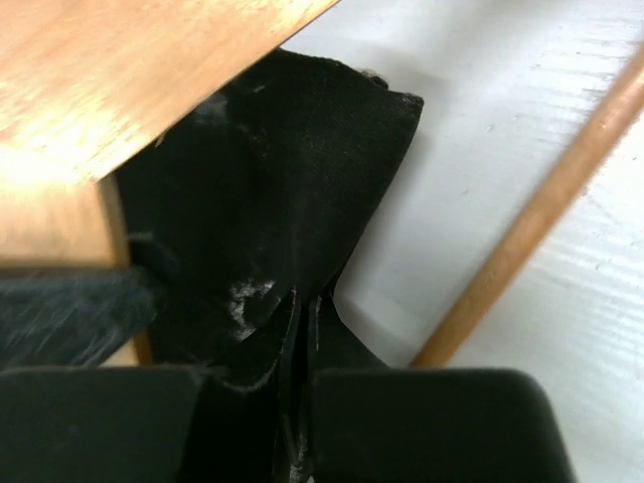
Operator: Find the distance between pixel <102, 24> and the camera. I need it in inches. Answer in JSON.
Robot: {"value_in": 2.9}
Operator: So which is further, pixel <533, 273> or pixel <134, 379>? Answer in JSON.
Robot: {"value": "pixel <533, 273>"}
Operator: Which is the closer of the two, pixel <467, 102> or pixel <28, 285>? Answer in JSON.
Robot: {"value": "pixel <28, 285>"}
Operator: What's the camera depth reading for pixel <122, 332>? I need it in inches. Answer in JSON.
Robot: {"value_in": 3.7}
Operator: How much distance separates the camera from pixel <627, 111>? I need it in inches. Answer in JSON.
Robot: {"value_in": 4.2}
